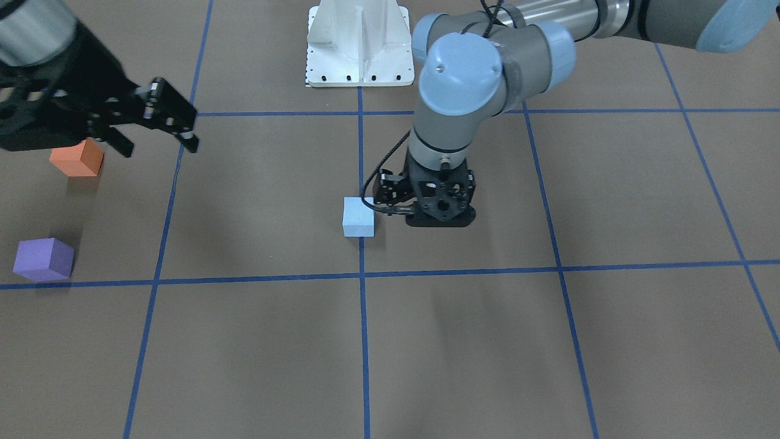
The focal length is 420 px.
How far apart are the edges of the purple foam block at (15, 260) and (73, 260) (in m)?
0.083
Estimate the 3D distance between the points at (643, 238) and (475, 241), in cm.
36.4
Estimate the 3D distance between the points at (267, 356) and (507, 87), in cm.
61.0
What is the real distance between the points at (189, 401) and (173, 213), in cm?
37.4
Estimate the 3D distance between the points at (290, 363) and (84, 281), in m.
0.432
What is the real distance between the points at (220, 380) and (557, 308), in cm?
64.1
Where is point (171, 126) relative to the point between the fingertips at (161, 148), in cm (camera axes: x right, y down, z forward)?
4.3, -1.5, -5.8
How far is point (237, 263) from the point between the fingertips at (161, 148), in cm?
34.8
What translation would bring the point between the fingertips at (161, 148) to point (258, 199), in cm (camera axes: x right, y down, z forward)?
1.0, 4.5, 35.7
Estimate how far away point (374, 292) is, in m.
0.820
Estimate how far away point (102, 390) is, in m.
0.727
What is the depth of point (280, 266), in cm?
83.6
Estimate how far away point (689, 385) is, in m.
0.777
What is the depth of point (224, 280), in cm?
81.7
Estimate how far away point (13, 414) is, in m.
0.703
